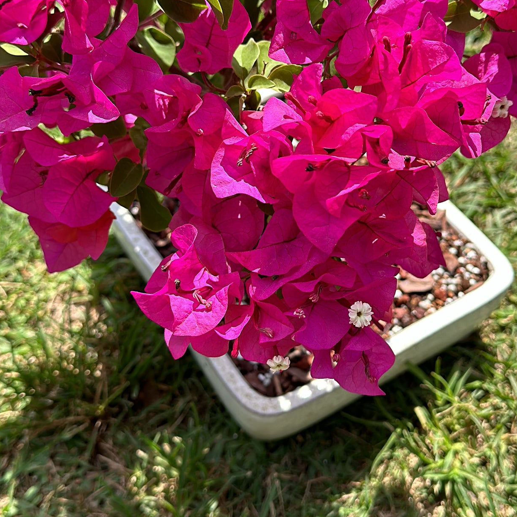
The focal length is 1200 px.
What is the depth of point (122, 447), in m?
1.132
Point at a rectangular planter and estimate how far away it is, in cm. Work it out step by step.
Position in the image: (331, 391)
Endpoints: (196, 359), (501, 300)
Size in pixels = sqrt((501 - 196)**2 + (359 - 300)**2) = 311 px
Physical size ~ 27.5 cm
Depth = focal length * physical size / size in pixels = 1200 * 27.5 / 311 = 106.1 cm
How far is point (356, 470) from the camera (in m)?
1.113
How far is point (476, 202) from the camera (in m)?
1.286
